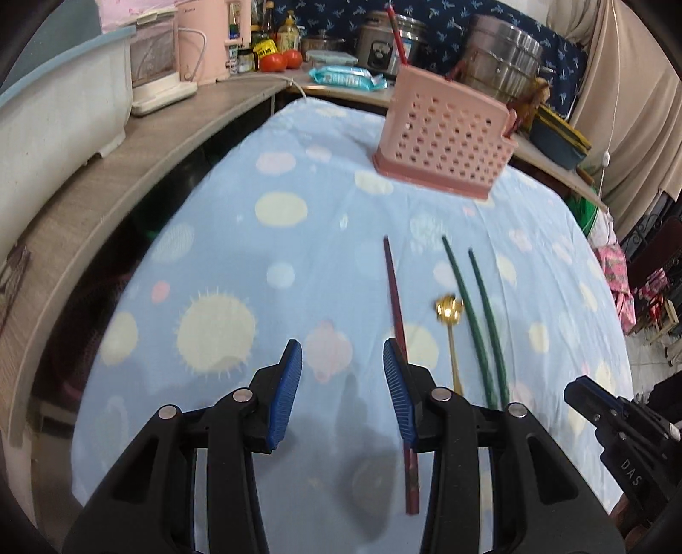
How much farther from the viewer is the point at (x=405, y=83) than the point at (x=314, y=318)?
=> Approximately 33 mm.
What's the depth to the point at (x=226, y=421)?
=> Approximately 63 mm.
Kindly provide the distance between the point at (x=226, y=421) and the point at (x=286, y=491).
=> Approximately 106 mm.
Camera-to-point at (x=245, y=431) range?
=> Approximately 63 mm.
